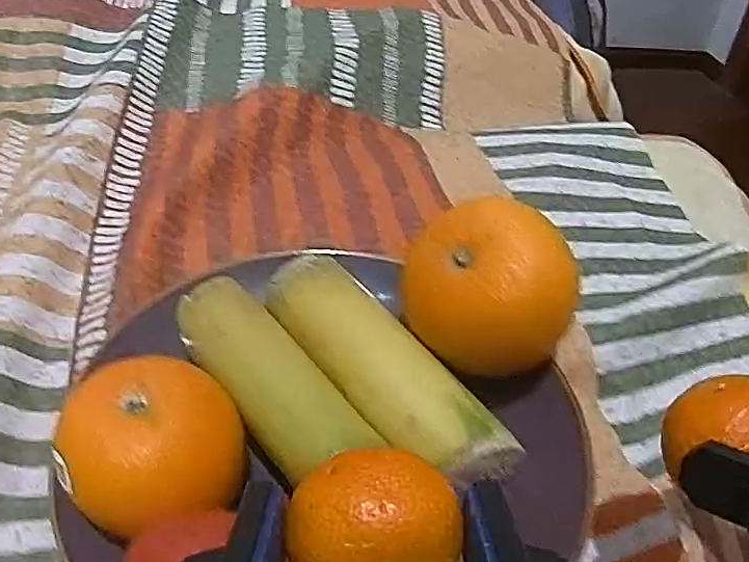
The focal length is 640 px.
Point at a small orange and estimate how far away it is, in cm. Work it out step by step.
Location: (488, 283)
Endpoints: (423, 227), (557, 342)
Size in pixels = sqrt((557 - 423)^2 + (342 - 227)^2) = 177 px
Actual size ≈ 6.4 cm
Depth = focal length * actual size / size in pixels = 640 * 6.4 / 177 = 23.1 cm
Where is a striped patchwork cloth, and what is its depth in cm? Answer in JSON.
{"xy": [84, 114], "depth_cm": 31.1}
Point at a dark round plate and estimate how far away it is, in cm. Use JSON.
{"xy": [545, 489], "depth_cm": 21.7}
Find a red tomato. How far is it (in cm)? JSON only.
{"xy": [154, 545], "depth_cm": 15.4}
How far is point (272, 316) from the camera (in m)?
0.239
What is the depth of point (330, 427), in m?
0.201
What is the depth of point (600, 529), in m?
0.217
